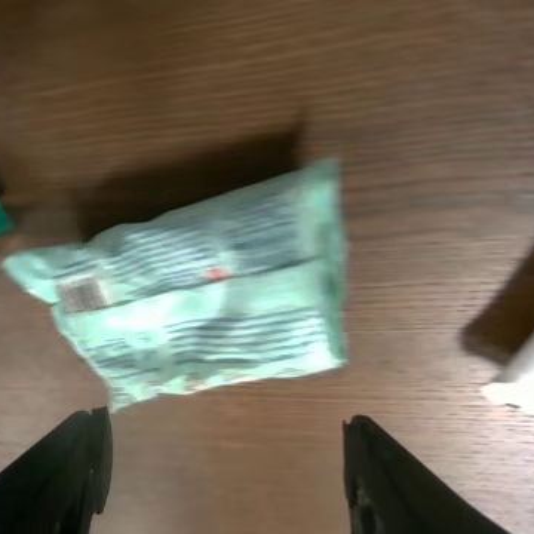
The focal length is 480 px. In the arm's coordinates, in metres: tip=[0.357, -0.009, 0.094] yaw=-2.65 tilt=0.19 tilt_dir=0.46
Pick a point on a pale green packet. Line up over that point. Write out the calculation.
Pale green packet: at (195, 298)
Where the gripper would land: (253, 295)
Offset right in the image ≈ -0.019 m
Offset up in the image ≈ -0.004 m
Image right, in the arm's axes = (cos(yaw), sin(yaw)) = (cos(-2.65), sin(-2.65)) = (-0.882, -0.472)
Image up, in the arm's axes = (-sin(yaw), cos(yaw)) = (0.472, -0.882)
Move = offset right × image right + offset up × image up = -0.019 × (-0.882, -0.472) + (-0.004) × (0.472, -0.882) = (0.015, 0.012) m
Goal = tip + move = (0.357, -0.009) + (0.015, 0.012) = (0.372, 0.003) m
Distance to move = √(0.015² + 0.012²) = 0.019 m
Lined up to begin with (within 0.02 m)? 0.019 < 0.02, so yes
